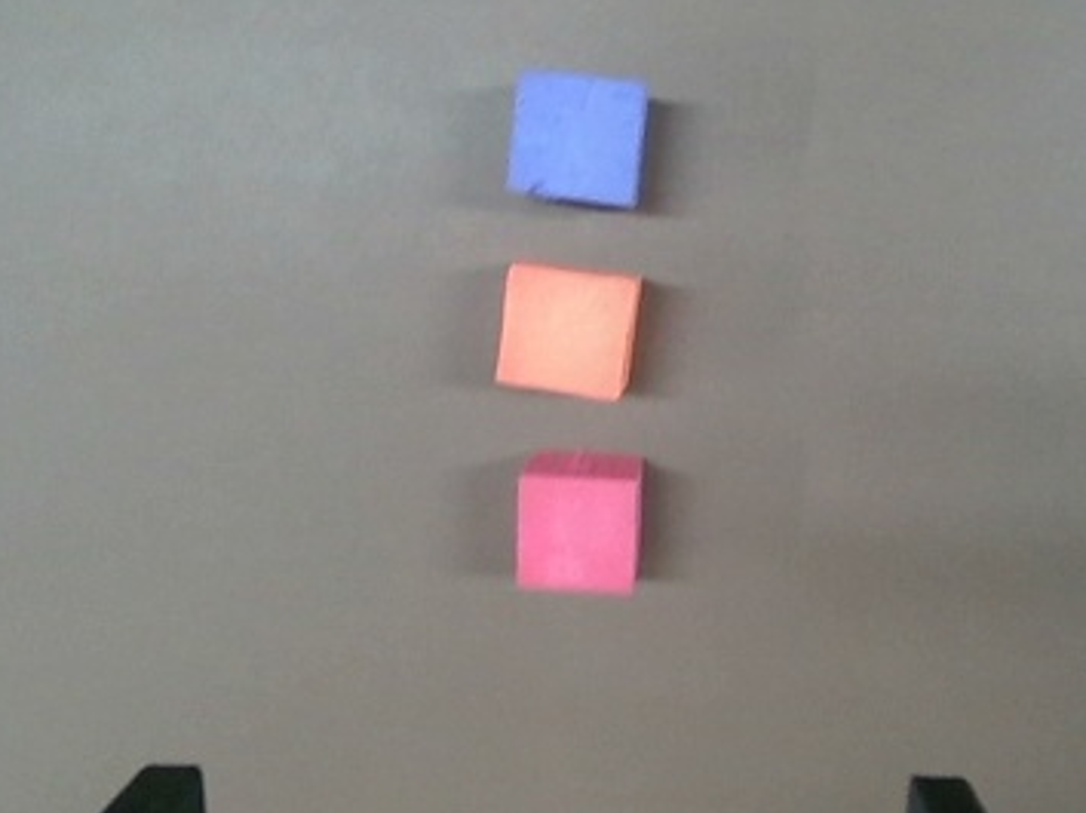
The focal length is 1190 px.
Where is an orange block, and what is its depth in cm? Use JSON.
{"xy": [566, 317], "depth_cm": 58.5}
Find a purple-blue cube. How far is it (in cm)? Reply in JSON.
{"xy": [578, 121], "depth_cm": 57.1}
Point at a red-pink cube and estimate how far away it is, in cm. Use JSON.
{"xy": [578, 495], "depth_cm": 59.9}
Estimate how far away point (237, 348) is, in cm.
65.5
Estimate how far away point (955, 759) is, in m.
0.670
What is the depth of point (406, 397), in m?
0.655
